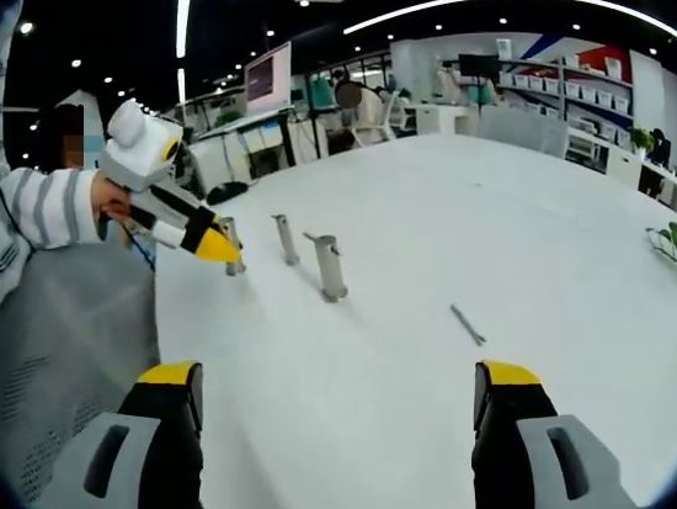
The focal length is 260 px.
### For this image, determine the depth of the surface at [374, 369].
~18.5 centimetres

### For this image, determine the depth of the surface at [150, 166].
~18.0 centimetres

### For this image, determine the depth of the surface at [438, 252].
~29.9 centimetres

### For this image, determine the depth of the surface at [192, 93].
~396.5 centimetres

